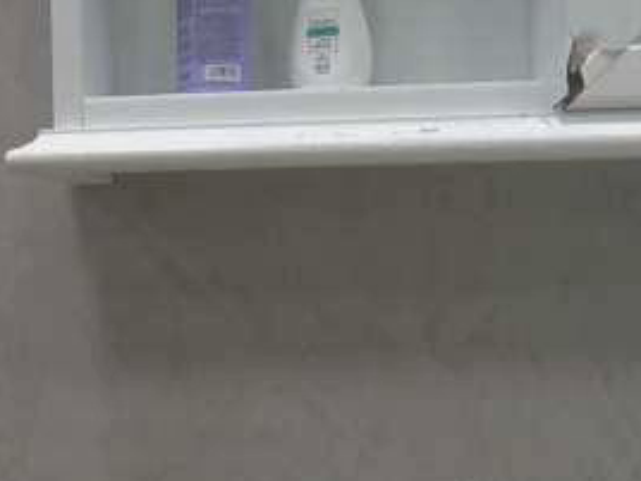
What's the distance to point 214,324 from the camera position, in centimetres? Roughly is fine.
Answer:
62 centimetres
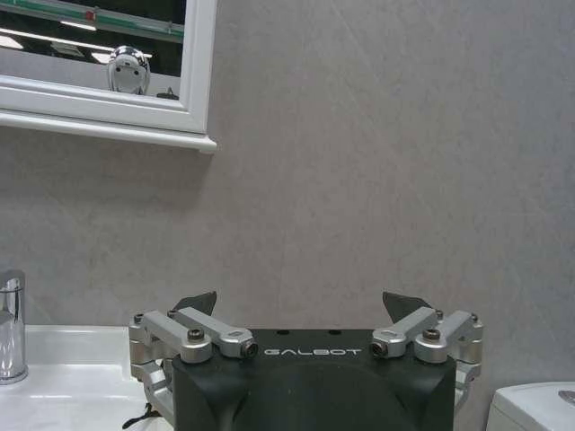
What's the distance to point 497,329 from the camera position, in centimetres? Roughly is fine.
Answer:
78 centimetres
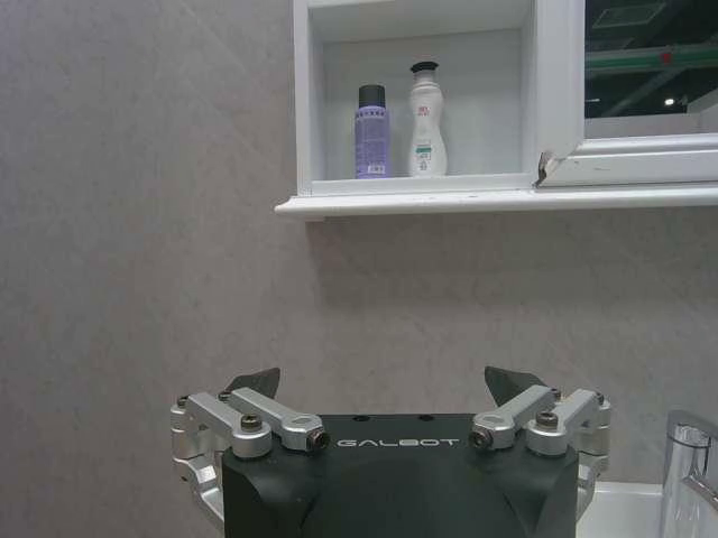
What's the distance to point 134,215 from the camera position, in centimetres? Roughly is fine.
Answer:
66 centimetres
